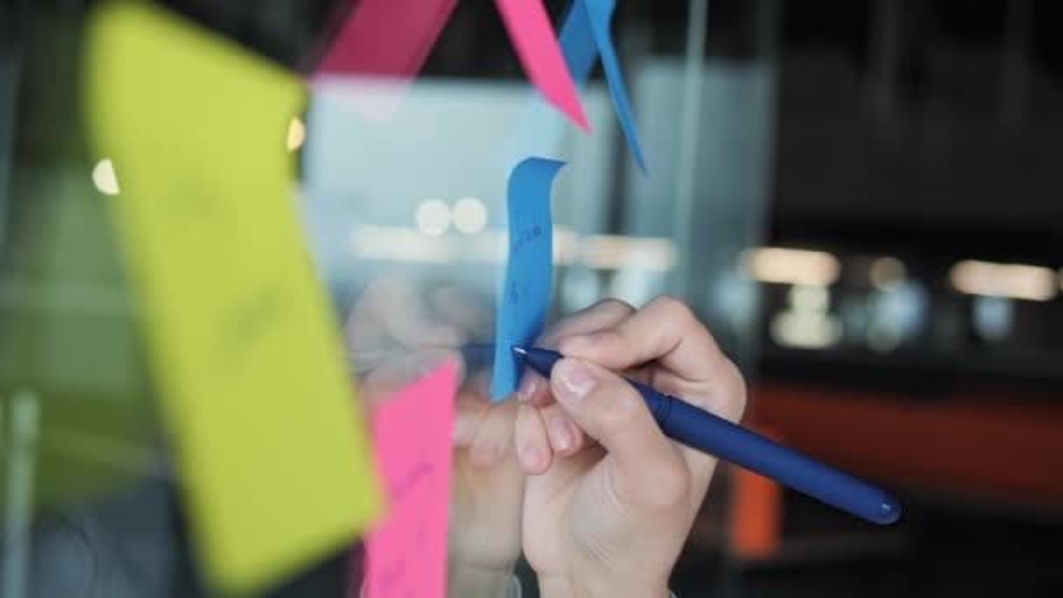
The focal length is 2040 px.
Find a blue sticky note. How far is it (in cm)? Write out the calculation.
Pixel: (525, 268)
Edges: (507, 396), (539, 158)
Apparent size = √((539 − 507)² + (396 − 158)²) = 240 px
Actual size ≈ 7.4 cm
Depth = focal length × actual size ÷ apparent size = 2040 × 7.4 ÷ 240 = 62.9 cm
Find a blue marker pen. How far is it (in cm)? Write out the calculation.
Pixel: (749, 450)
Edges: (514, 348), (899, 516)
Apparent size = √((899 − 514)² + (516 − 348)²) = 420 px
Actual size ≈ 13.3 cm
Depth = focal length × actual size ÷ apparent size = 2040 × 13.3 ÷ 420 = 64.6 cm
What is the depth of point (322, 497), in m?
0.482
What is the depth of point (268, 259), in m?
0.478
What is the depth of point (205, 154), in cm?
46.2
